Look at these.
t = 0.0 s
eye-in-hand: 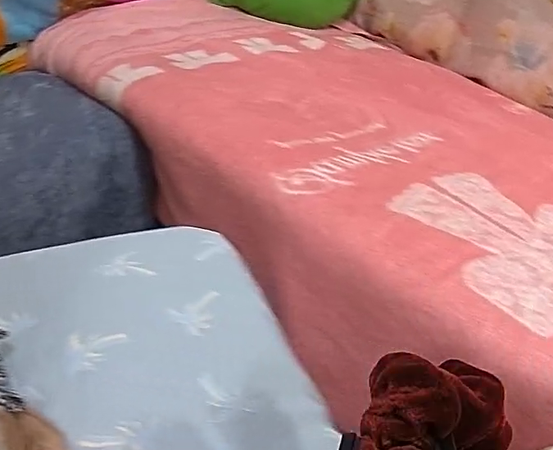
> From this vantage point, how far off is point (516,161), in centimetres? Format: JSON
{"result_cm": 68.1}
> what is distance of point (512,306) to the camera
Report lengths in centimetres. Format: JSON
{"result_cm": 41.2}
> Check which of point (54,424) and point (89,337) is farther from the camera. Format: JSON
{"result": "point (89,337)"}
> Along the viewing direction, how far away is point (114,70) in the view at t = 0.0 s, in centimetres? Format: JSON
{"result_cm": 76.4}
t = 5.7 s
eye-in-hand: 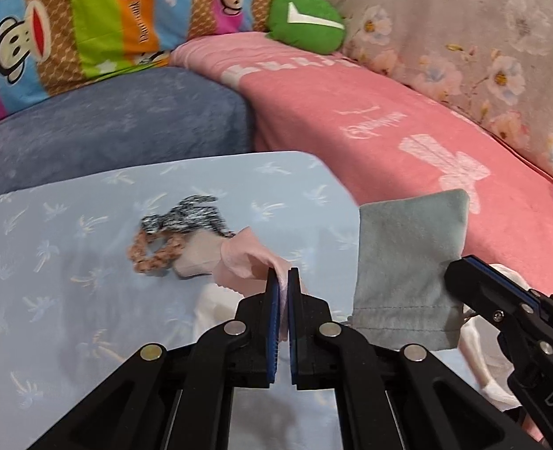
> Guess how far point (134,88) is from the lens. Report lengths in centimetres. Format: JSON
{"result_cm": 63.9}
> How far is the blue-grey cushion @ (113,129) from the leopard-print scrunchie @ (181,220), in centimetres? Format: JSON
{"result_cm": 36.5}
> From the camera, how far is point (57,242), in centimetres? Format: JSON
{"result_cm": 28.3}
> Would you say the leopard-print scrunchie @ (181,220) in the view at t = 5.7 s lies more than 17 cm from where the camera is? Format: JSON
{"result": true}
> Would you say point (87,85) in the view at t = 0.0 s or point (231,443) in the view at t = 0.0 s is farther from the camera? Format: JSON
{"result": "point (87,85) in the view at t = 0.0 s"}
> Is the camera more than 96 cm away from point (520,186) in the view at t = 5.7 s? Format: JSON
{"result": false}
